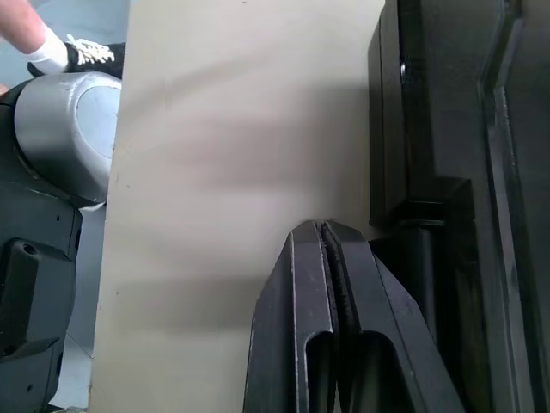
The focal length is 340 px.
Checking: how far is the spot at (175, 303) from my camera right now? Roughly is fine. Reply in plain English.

The spot at (175, 303) appears at a camera distance of 9 cm.

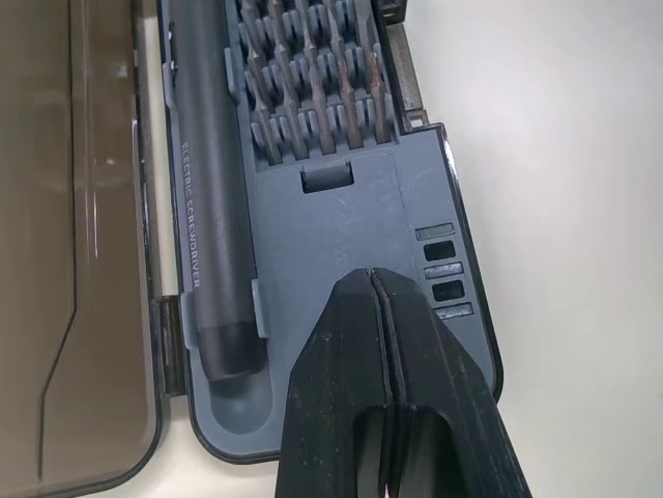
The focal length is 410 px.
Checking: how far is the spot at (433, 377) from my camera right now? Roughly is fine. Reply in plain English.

The spot at (433, 377) appears at a camera distance of 6 cm.

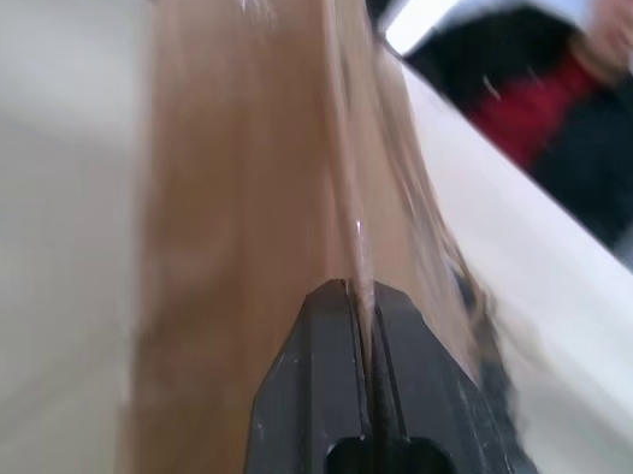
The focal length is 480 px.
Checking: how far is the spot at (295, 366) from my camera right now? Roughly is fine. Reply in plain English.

The spot at (295, 366) appears at a camera distance of 7 cm.

